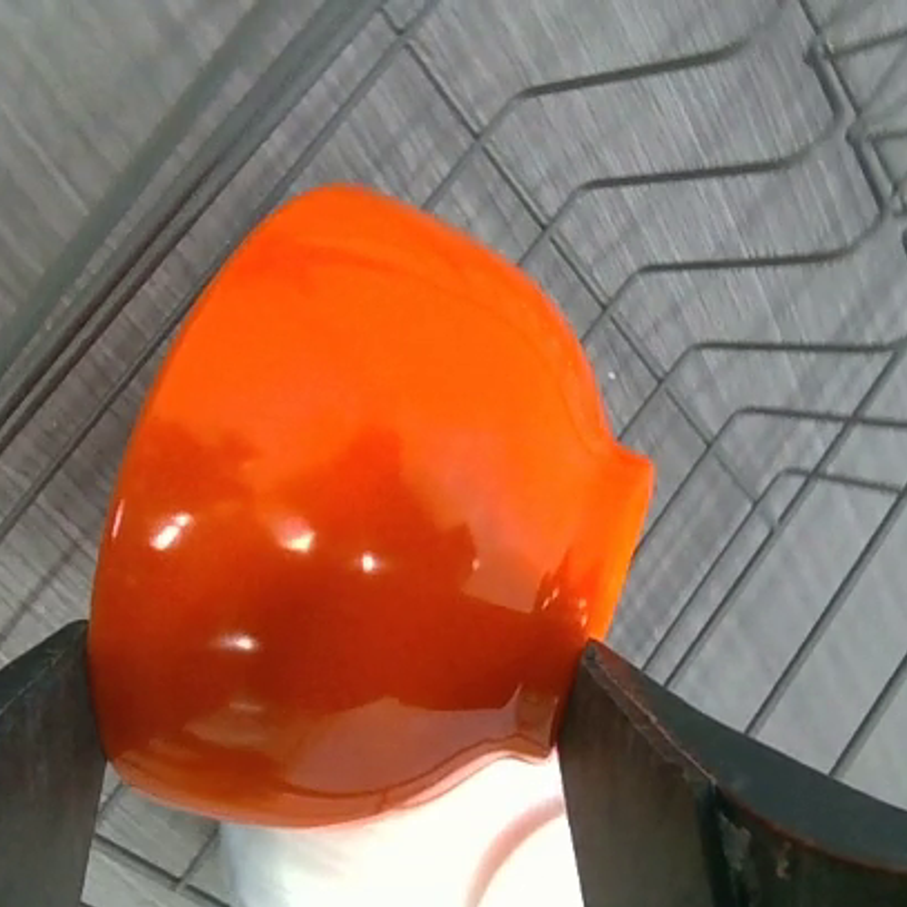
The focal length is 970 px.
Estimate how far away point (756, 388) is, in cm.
33.0
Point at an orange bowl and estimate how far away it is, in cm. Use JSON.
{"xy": [382, 502], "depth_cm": 12.3}
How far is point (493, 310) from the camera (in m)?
0.136
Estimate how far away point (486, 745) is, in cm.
13.7
